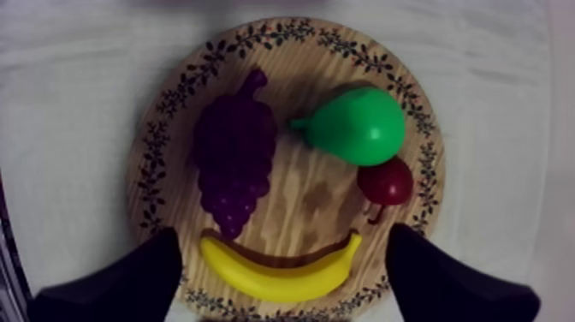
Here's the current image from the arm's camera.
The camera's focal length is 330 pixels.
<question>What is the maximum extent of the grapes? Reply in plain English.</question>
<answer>Somewhere around 11.8 centimeters.</answer>
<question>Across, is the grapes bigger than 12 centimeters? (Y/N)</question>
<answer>N.</answer>
